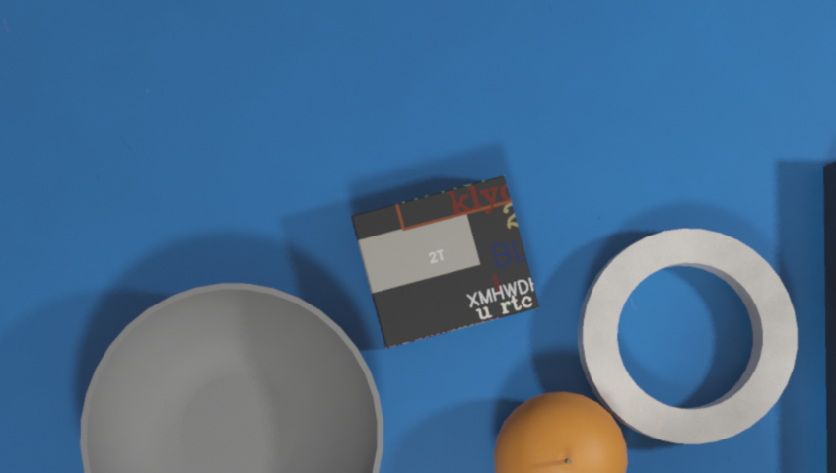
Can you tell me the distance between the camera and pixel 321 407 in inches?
36.13

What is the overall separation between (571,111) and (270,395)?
0.722 feet

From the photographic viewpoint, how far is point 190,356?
91.7 cm

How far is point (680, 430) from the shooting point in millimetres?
905

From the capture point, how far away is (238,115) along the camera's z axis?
93.6 centimetres

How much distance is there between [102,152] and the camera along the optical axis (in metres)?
0.933

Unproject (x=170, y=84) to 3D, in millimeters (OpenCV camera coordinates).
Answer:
(-132, -81, 937)

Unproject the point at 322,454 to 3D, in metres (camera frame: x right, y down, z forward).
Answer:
(-0.050, 0.114, 0.916)

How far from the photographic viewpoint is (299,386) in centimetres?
92.1

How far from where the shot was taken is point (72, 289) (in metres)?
0.926

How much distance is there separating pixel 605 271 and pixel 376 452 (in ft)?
0.499

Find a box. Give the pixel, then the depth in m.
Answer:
(445, 261), 0.903 m

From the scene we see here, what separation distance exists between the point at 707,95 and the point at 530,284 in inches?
5.74

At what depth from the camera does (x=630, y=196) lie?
0.938 metres

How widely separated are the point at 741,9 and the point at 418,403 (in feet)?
0.901
